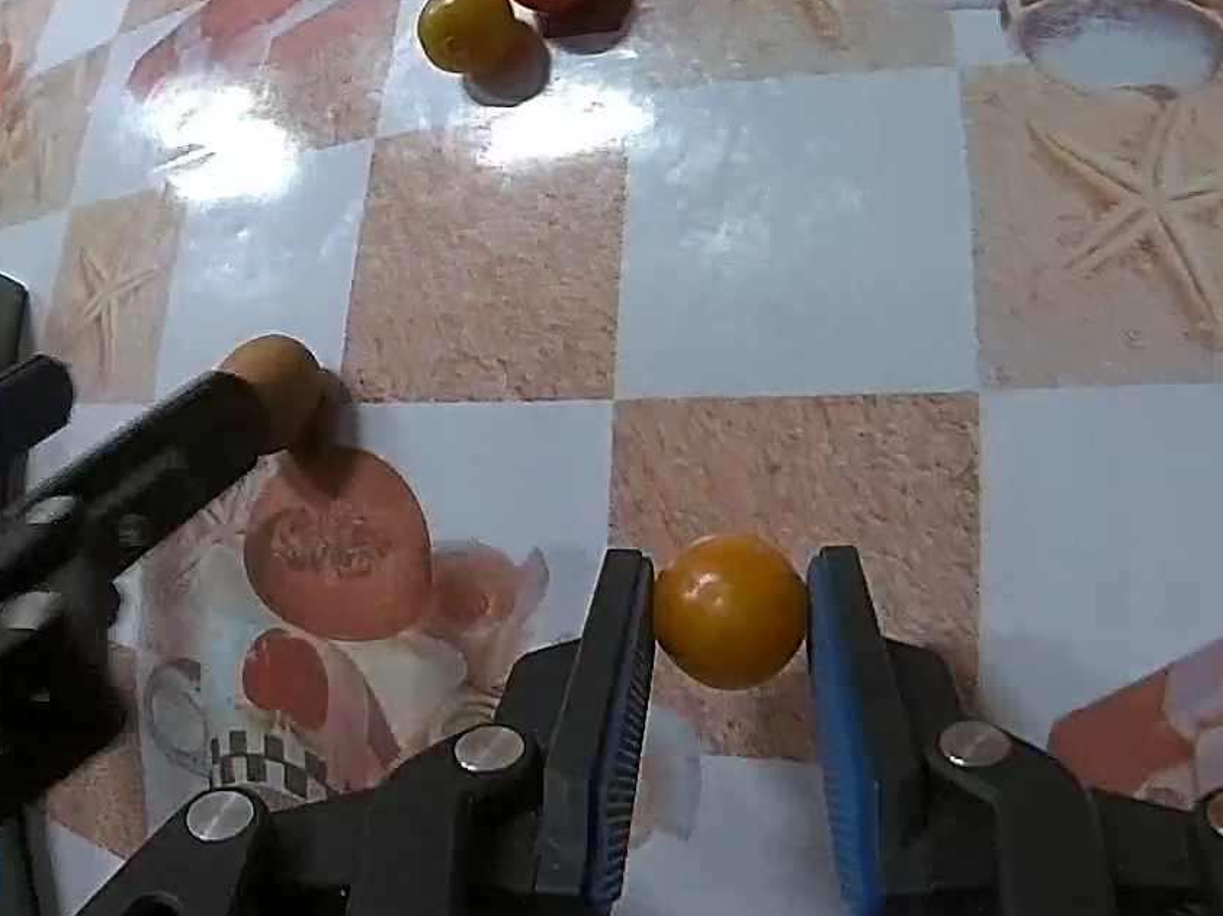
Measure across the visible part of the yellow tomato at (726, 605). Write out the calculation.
Real size: about 2.2 cm
Endpoints: (688, 544), (773, 679)
Size in the image = sqrt((773 - 688)^2 + (679 - 544)^2) = 160 px
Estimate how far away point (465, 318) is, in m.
0.177
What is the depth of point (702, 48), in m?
0.177
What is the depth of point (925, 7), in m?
0.166
